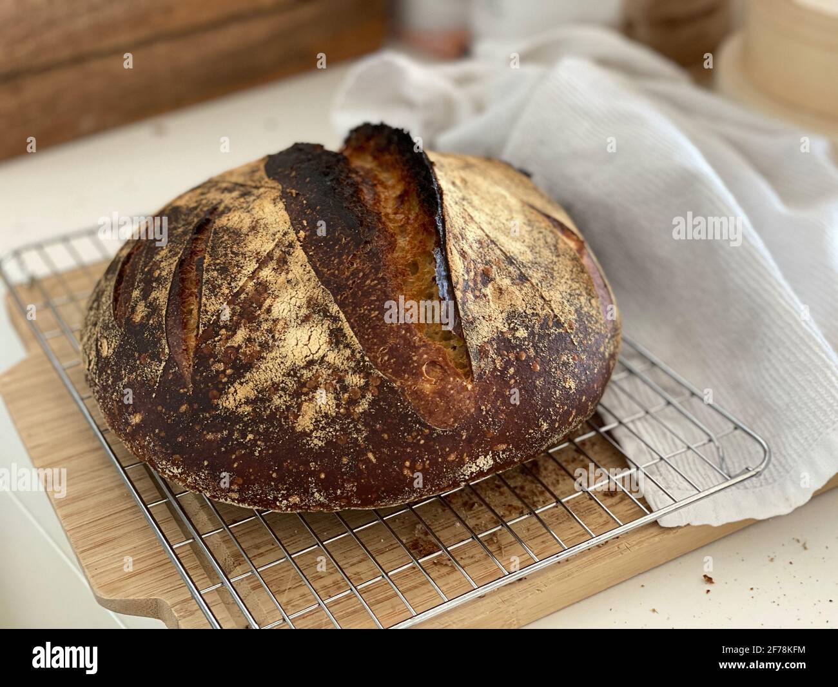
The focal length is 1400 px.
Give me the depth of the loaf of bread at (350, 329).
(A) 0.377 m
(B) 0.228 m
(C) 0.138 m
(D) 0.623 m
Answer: (D)
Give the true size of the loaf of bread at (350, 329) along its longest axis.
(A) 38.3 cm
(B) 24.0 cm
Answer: (B)
